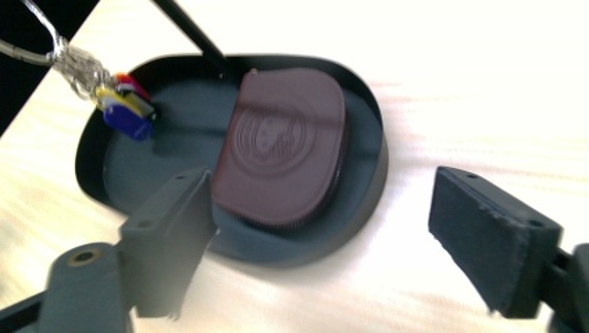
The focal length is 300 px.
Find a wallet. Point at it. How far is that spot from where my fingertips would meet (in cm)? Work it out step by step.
Where the fingertips would meet: pixel (317, 183), depth ≈ 11.2 cm
Wallet: pixel (282, 143), depth ≈ 19.9 cm
Forward = object depth − fingertip depth = 19.9 − 11.2 = 8.7 cm
Right of the fingertips ≈ -1.6 cm
Down from the fingertips ≈ -2.1 cm
Total distance = √(forward² + right² + down²) = √(8.7² + (-1.6)² + (-2.1)²) = 9.1 cm
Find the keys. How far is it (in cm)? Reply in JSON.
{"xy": [127, 104], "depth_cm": 26.3}
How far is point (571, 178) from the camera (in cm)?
15.6
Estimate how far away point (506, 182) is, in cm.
16.7
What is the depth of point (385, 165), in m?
0.187
